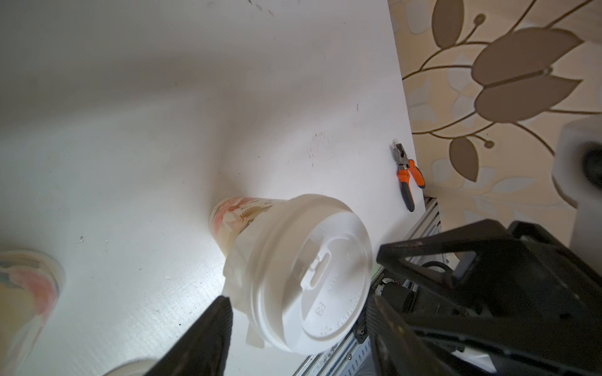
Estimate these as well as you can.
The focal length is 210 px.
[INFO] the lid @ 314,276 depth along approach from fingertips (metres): 0.022
